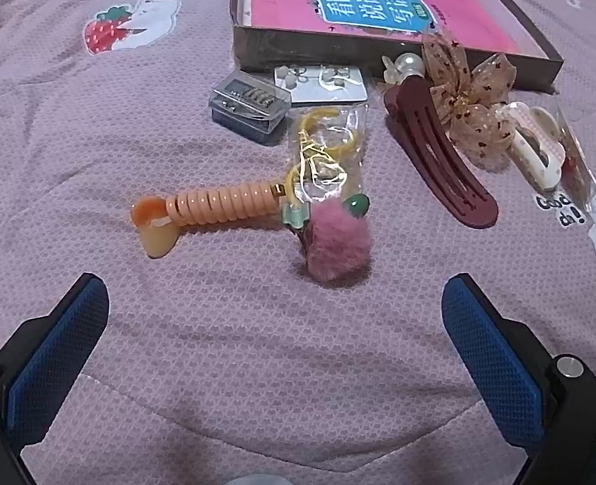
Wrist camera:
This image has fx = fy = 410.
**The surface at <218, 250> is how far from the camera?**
21.0 cm.

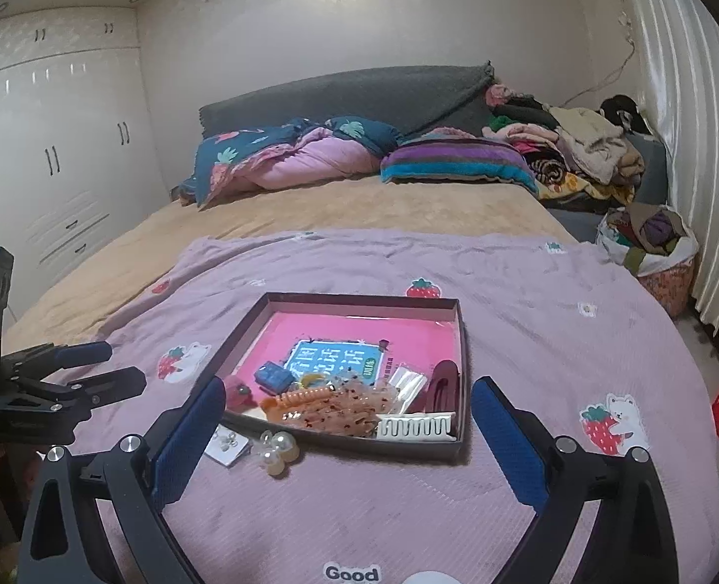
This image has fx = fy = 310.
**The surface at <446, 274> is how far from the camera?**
53.9 cm.

